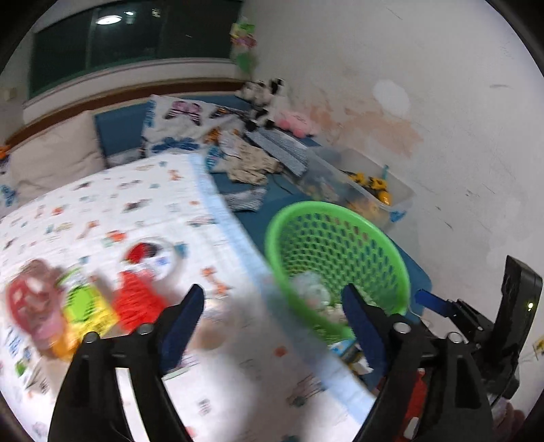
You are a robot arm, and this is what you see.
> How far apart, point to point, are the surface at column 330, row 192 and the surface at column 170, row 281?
697mm
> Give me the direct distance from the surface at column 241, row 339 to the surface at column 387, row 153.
938mm
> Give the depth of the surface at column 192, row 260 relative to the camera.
274mm
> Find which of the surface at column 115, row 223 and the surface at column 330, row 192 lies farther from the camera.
the surface at column 330, row 192
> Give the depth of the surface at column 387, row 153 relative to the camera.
796mm
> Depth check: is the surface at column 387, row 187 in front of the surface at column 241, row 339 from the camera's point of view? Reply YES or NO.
NO
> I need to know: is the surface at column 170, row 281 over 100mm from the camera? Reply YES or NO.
YES
